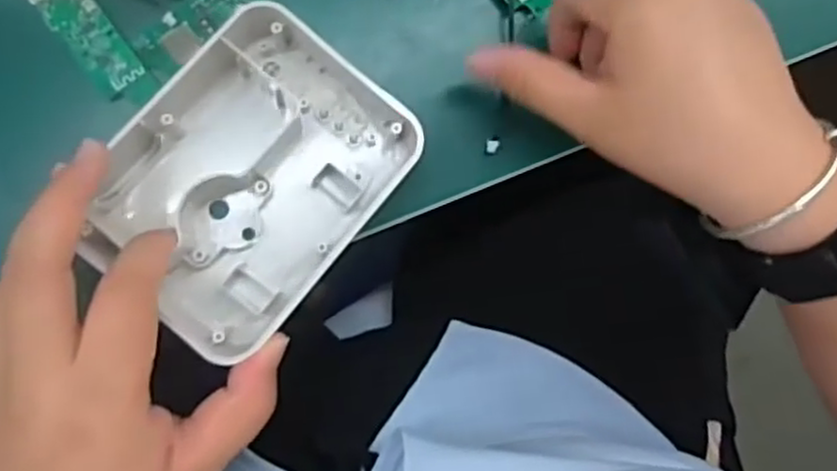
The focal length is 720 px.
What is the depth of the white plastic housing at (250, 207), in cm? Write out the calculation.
Endpoints: (367, 76), (163, 323)
Real span ~ 14.0 cm
Span in pixels = sqrt((367 - 163)**2 + (323 - 76)**2) = 320 px
Distance from the camera = focal length * real span / span in pixels = 720 * 14.0 / 320 = 31.5 cm
